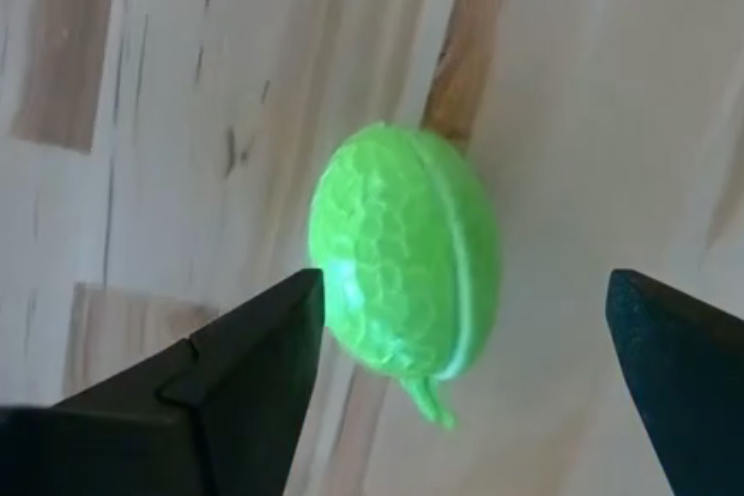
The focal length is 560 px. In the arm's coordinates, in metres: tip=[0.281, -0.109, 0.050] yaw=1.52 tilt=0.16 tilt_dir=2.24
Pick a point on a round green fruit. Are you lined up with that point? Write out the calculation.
Round green fruit: pixel (402, 269)
Going straight down, the gripper lands at: (461, 261)
Error right in the picture ≈ -0.014 m
Error up in the picture ≈ -0.001 m
Picture right, in the arm's axes = (cos(yaw), sin(yaw)) = (cos(1.52), sin(1.52)) = (0.051, 0.999)
Picture up, in the arm's axes = (-sin(yaw), cos(yaw)) = (-0.999, 0.051)
Move = error right · picture right + error up · picture up = -0.014 · (0.051, 0.999) + (-0.001) · (-0.999, 0.051) = (0.000, -0.014) m
Goal = tip + move = (0.281, -0.109) + (0.000, -0.014) = (0.281, -0.123) m
Length of the move = √(0.000² + (-0.014)²) = 0.014 m
Lined up (within 0.02 m)? 0.014 < 0.02, so yes
